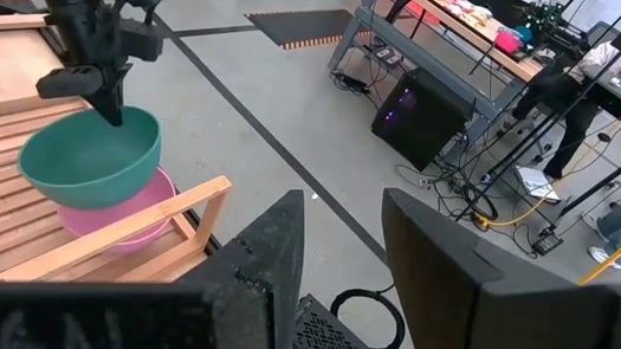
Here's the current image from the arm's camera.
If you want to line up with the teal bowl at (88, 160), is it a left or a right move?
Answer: left
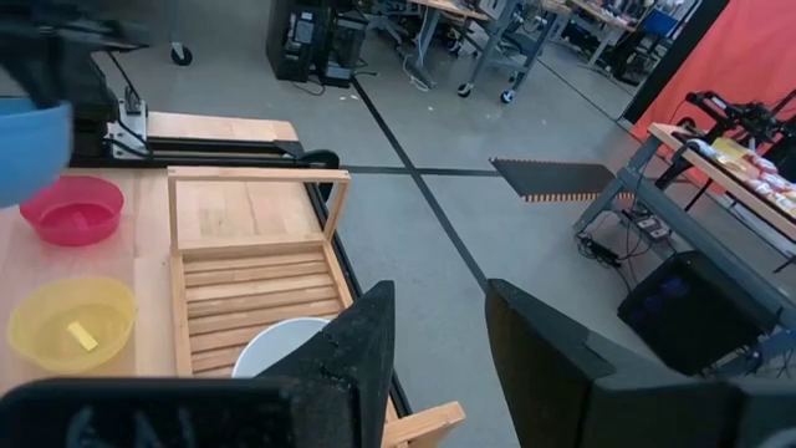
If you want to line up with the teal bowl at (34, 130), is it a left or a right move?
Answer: left
